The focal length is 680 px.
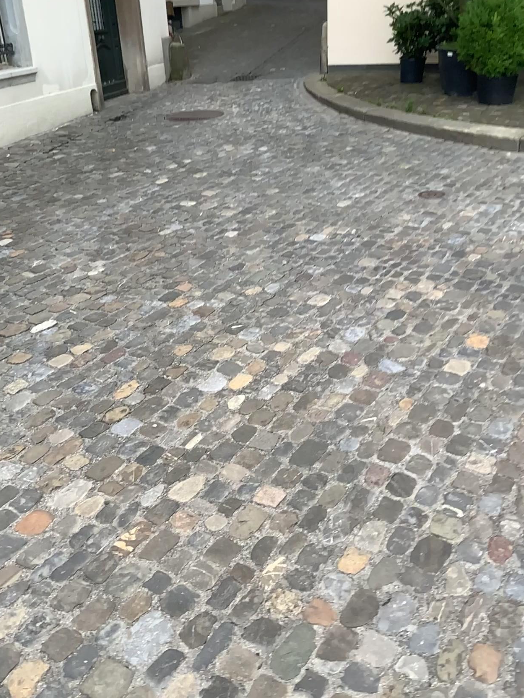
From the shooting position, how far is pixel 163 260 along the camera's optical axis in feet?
13.0

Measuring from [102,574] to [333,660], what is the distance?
0.68m

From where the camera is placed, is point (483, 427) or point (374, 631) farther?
point (483, 427)

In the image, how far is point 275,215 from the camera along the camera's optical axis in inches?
174

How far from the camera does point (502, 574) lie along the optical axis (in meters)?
1.84

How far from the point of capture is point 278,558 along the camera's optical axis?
1.94 m

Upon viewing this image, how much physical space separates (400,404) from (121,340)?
4.28 ft

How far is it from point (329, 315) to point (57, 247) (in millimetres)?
1971

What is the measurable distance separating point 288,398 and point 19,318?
1561 mm

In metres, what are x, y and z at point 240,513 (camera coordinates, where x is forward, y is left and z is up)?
(2.11, 0.07, -0.51)

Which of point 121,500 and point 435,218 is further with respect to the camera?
point 435,218

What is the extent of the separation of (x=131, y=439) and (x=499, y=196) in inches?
124

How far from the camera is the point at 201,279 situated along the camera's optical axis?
368 centimetres

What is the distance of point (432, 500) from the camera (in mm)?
2114

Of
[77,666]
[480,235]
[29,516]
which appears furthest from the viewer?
[480,235]

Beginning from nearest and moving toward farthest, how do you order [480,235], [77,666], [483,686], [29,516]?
[483,686] < [77,666] < [29,516] < [480,235]

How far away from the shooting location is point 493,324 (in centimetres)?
308

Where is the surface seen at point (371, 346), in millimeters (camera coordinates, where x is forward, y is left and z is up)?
(2969, -477, 9)

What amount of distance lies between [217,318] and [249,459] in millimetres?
1082

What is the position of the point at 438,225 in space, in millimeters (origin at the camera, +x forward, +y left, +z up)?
(4159, -1082, 757)

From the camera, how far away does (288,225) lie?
4.29 metres

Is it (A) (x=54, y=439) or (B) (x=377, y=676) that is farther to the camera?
(A) (x=54, y=439)

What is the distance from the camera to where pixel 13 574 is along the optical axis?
1.93 metres
